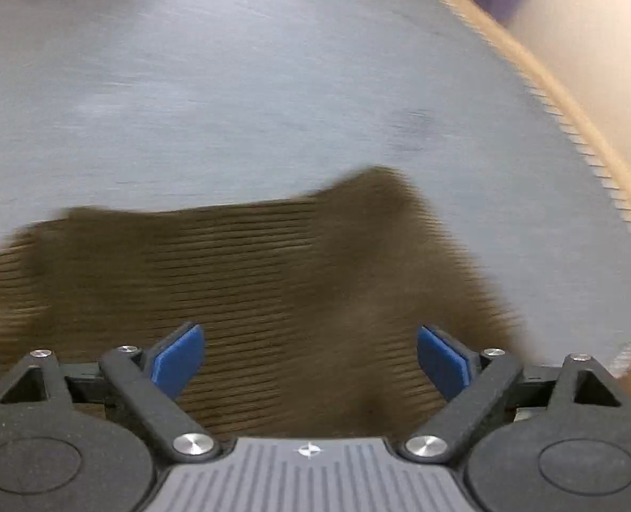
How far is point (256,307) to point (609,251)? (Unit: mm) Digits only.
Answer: 685
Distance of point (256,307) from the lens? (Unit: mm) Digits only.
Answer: 356
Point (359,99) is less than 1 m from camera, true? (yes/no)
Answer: yes
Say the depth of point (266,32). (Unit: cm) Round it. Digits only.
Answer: 64
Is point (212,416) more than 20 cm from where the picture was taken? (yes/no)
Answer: yes
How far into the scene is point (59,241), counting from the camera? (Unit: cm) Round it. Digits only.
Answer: 31
